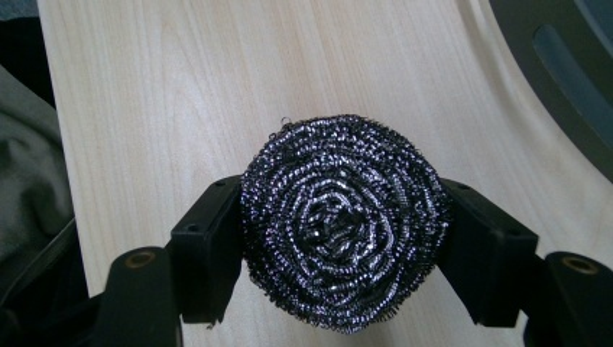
The camera is separated from the round steel-wool scourer by 67 mm.
For the round steel-wool scourer, the width is 47 mm.
